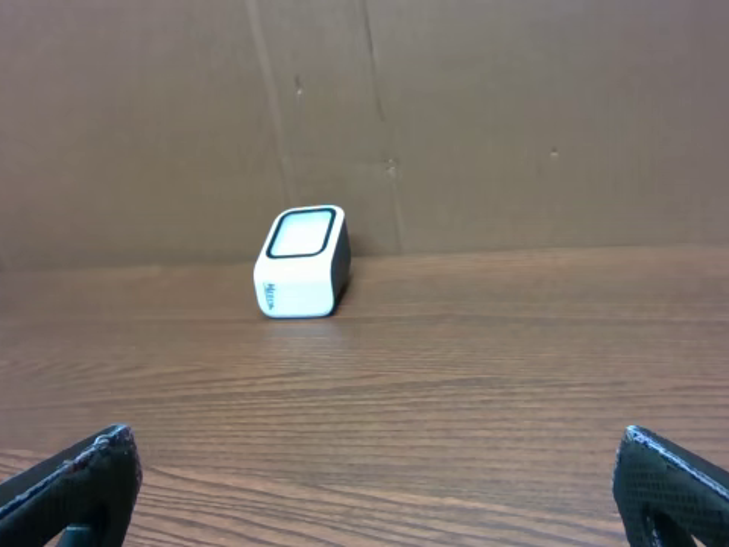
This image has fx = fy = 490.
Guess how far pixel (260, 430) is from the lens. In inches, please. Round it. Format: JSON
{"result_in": 16}
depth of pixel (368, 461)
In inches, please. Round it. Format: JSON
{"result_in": 14}
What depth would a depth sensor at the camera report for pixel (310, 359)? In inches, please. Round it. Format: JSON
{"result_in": 19}
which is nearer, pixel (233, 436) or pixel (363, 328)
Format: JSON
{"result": "pixel (233, 436)"}
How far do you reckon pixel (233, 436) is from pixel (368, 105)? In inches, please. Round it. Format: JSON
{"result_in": 16}
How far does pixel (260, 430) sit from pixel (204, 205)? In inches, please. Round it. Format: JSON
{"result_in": 17}
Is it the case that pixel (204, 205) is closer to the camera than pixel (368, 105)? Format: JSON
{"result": false}
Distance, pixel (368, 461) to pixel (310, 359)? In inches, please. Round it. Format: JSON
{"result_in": 6}
